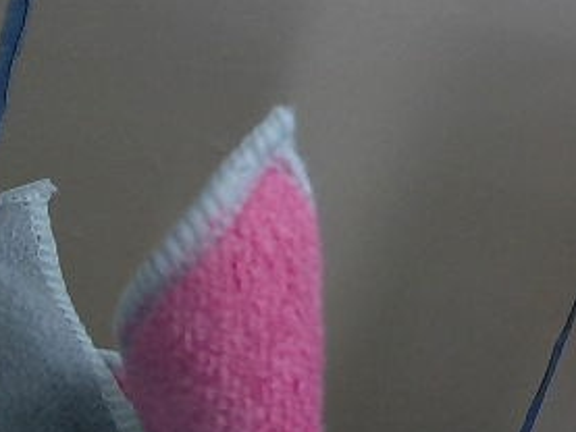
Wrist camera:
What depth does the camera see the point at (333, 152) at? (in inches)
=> Looks like 18.5 in.
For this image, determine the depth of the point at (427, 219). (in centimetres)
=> Somewhere near 52.2 cm.
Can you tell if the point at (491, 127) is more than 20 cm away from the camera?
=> Yep.
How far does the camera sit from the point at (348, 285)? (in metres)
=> The point at (348, 285) sits about 0.509 m away.
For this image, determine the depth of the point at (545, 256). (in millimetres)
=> Estimated at 588 mm.
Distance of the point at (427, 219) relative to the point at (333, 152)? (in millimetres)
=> Around 80 mm.
